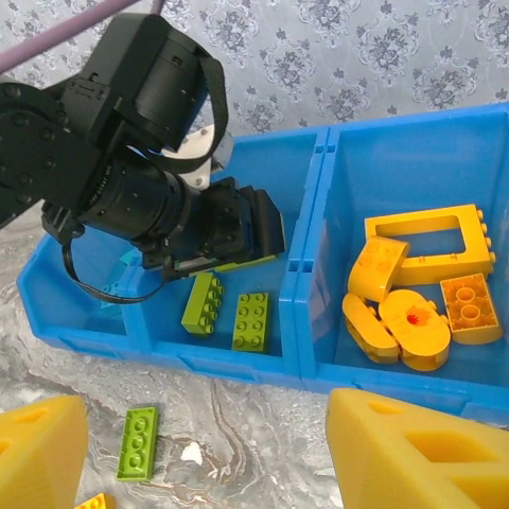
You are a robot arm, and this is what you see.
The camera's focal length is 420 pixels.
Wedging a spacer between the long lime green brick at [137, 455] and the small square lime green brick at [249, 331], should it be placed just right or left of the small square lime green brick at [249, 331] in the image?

left

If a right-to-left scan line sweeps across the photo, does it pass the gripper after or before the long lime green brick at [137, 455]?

before

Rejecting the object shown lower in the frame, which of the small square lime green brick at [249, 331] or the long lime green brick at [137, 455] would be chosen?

the small square lime green brick

